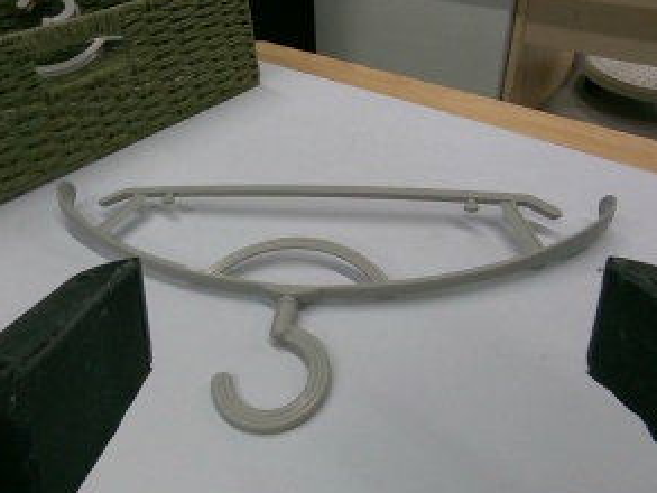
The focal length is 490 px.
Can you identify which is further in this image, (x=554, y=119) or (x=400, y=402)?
(x=554, y=119)

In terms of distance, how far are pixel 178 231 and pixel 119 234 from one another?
46mm

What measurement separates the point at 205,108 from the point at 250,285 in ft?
0.946

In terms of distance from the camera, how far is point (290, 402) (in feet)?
0.827

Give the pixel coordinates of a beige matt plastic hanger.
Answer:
(299, 272)

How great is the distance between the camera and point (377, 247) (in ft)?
1.119

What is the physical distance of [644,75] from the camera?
1.606 m

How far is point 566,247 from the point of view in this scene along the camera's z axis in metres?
0.311

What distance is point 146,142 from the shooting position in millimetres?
480

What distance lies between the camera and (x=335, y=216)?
1.216 ft

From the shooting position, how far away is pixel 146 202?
40.0 cm

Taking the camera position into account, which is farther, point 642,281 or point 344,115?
point 344,115

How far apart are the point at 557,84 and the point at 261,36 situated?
1.069m

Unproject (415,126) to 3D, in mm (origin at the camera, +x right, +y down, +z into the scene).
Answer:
(84, -115, 468)

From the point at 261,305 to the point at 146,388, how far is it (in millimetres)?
81

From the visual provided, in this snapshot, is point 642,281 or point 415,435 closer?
point 642,281

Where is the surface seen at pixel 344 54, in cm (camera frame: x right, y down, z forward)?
(5.5, -68.4, 173.4)

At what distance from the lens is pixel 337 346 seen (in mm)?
279
